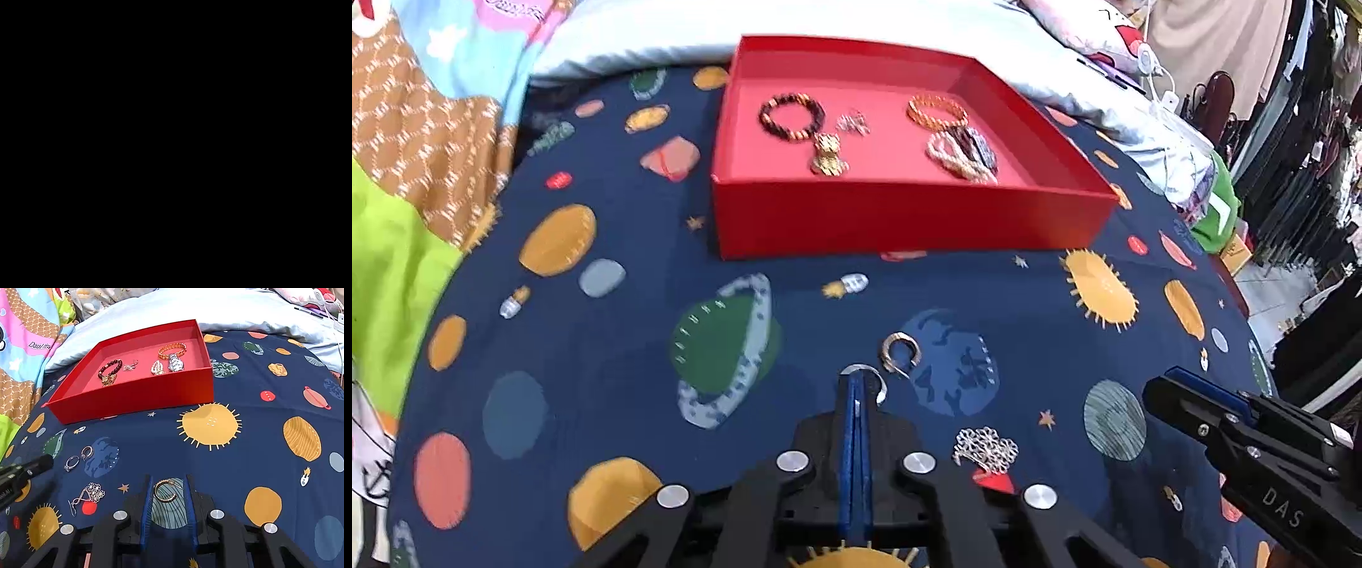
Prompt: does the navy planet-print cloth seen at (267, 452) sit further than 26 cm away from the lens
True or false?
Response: false

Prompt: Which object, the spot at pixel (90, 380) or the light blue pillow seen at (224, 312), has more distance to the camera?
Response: the light blue pillow seen at (224, 312)

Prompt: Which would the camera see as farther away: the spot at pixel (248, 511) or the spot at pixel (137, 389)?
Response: the spot at pixel (137, 389)

